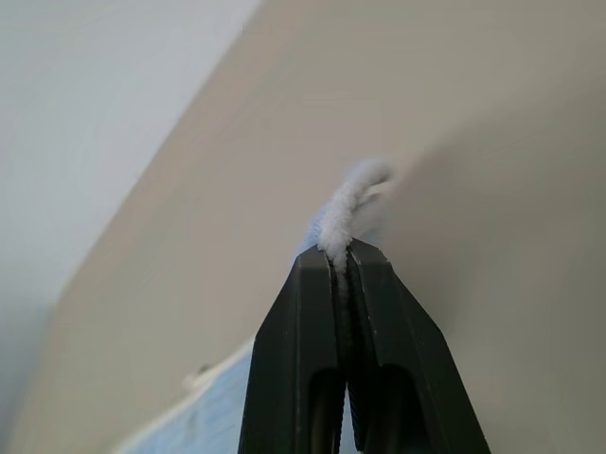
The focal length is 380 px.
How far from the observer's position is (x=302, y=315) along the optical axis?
64mm

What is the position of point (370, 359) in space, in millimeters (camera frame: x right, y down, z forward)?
(12, 22, 61)

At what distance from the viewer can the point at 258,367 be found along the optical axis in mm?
61

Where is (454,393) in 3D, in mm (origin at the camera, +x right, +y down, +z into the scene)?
(24, 26, 57)

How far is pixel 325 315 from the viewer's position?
0.065 m

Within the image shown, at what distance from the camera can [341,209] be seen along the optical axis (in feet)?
0.314

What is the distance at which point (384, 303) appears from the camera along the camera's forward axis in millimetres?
68

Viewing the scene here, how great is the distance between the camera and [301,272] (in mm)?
74

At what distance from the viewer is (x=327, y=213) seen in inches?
3.77

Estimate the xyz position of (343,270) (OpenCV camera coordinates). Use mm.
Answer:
(10, 9, 81)

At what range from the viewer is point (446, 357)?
2.44 inches

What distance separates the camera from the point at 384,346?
0.199 feet

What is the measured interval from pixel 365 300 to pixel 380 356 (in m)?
0.011
